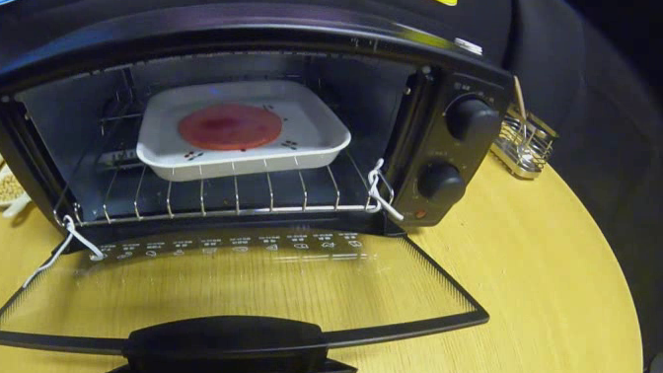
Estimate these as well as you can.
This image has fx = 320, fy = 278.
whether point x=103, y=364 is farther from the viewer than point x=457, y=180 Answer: No.
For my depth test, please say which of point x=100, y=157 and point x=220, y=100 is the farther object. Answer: point x=220, y=100
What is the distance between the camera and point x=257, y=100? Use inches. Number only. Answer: 11.8
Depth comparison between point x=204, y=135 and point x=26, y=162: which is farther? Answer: point x=204, y=135
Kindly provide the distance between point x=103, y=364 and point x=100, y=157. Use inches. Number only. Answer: 8.3
